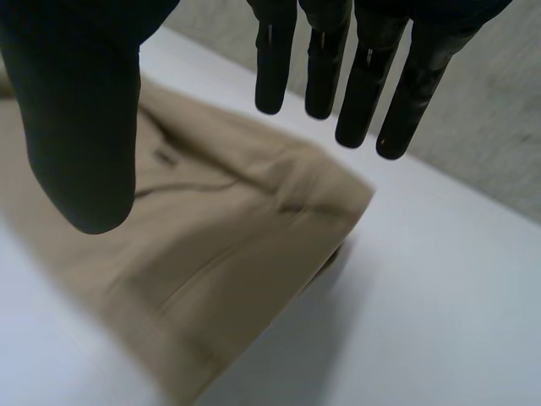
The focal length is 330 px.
Input: Checking: how far is pixel (402, 371) from pixel (336, 253)? Give it in inches. A rough figure will do. Return JSON.
Output: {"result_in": 5}
Input: Checking: how far is pixel (395, 275) from pixel (530, 233)? Give it in inches. A rough figure will do. Return JSON.
Output: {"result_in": 12}
Input: Checking: how far is pixel (447, 144) from pixel (253, 384)? Give it in inches. A rough figure will do. Return JSON.
Output: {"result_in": 20}
Input: Please tell me the depth of pixel (447, 144) as seen from the camera. Give it in inches. A rough figure will do. Return JSON.
Output: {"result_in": 22}
Input: which is deeper pixel (530, 233) or pixel (395, 275)
Return JSON.
Output: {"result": "pixel (530, 233)"}
Input: distance from camera to pixel (416, 323)? Give it in inches. A rough figure will do. Return JSON.
Output: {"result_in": 13}
Input: Quick one: depth of pixel (336, 253)? Give it in inches. A rough figure will do. Return JSON.
Output: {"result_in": 15}
Input: what is distance of pixel (253, 384) to the camera
Give it in inches. A rough figure will do. Return JSON.
Output: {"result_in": 10}
